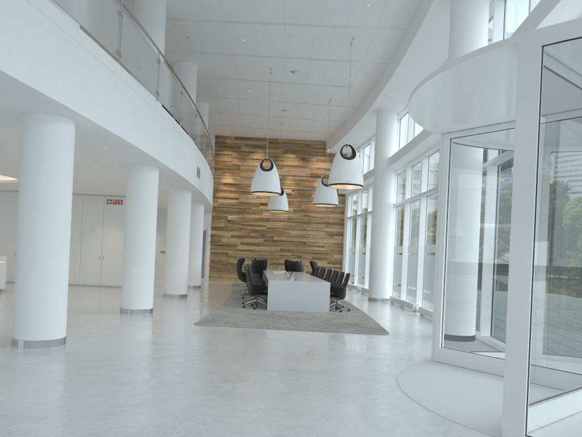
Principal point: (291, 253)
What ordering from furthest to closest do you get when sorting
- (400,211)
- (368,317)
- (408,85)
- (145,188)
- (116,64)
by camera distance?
(400,211) > (408,85) > (368,317) > (145,188) > (116,64)

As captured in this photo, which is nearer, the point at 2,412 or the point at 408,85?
the point at 2,412

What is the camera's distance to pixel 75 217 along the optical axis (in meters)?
16.9

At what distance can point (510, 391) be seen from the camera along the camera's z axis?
154 inches

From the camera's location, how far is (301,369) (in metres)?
6.07

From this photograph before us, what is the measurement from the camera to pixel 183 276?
14.4 m

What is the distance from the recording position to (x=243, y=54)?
535 inches

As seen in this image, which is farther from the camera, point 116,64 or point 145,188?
point 145,188

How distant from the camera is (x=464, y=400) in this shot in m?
5.00

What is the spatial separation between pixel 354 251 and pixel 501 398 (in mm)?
17339

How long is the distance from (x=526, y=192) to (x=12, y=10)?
5287mm

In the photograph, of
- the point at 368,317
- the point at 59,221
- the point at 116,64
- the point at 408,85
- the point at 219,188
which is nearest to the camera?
the point at 59,221

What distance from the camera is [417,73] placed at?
1293 centimetres

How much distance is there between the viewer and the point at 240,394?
193 inches

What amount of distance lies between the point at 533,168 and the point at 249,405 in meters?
3.09

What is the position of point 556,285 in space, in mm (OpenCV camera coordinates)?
(1963, 236, 3732)

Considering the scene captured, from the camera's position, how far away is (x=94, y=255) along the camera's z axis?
17.0 metres

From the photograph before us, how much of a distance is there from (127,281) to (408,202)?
8796 mm

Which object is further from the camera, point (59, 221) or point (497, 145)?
point (59, 221)

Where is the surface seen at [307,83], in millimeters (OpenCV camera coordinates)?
(504, -5267, 15678)

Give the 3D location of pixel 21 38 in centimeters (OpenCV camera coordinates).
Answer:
(-287, -228, 537)

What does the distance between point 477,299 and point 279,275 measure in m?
9.13

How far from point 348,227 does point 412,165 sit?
26.7 feet
